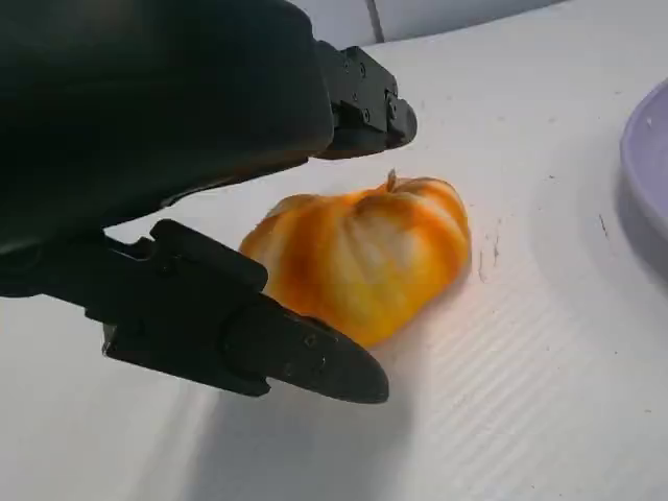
Going straight from the spot at x=132, y=428 to the bread @ x=365, y=256 covers 141 mm.
The spot at x=43, y=333 and the tabletop @ x=543, y=397 are 298 mm apart.
The distance between the camera and the spot at x=580, y=114 comes out to 259 mm.
The camera is separated from the bread @ x=365, y=256 by 160 mm.
Measured in 3D, the distance from the spot at x=635, y=66 to the spot at x=595, y=351 is 234 mm.
The tabletop @ x=543, y=397 appears at a camera distance of 146 mm.
Of the two, the spot at x=450, y=165 and the spot at x=132, y=428, the farther is the spot at x=450, y=165.
The distance from the camera to the spot at x=321, y=27 minus the distance to the spot at x=43, y=333 comes out to 160 mm.
